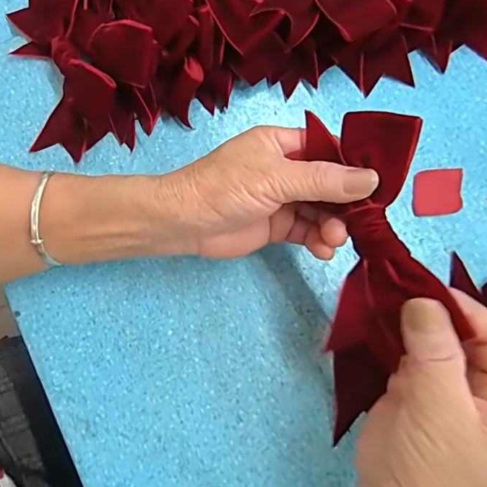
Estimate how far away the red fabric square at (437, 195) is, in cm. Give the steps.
Opposite edges: (412, 191), (461, 191)
Real size ≈ 3.6 cm
Size in pixels = 461 − 412 = 49 px
Focal length ≈ 430 px
Distance = focal length × real size / size in pixels = 430 × 3.6 / 49 = 31.6 cm
